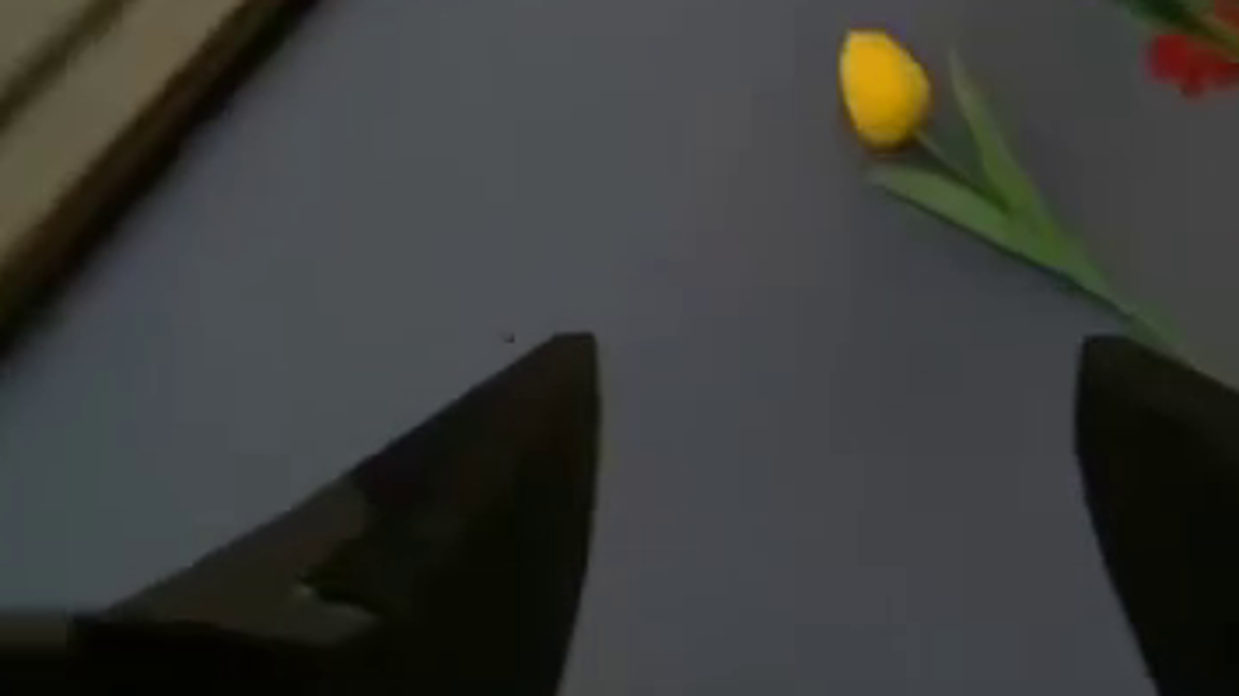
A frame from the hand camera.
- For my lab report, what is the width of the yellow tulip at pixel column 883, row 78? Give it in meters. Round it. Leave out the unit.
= 0.04
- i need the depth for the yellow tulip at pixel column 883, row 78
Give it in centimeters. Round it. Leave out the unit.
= 47
